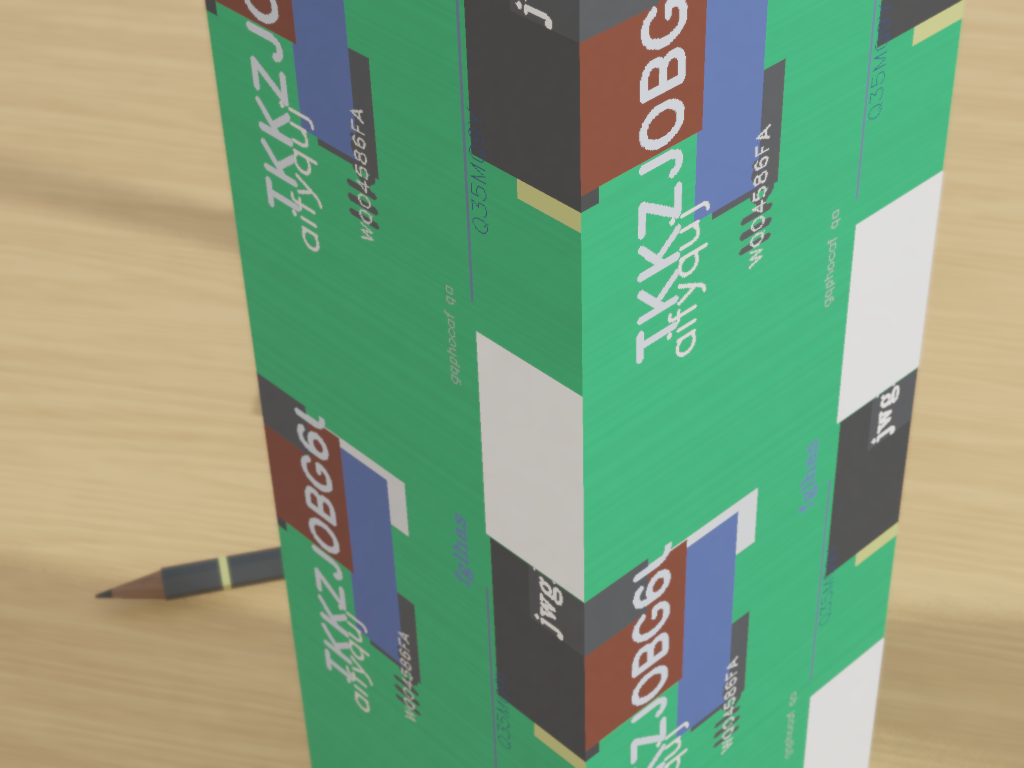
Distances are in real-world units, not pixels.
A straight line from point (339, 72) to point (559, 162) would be 0.04 metres long.
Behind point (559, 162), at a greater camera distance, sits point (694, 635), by 0.07 metres.
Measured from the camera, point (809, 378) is 0.28 metres away.
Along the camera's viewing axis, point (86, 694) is 0.43 metres out.
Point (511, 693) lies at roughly 0.29 metres from the camera.
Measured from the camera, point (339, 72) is 0.25 metres away.
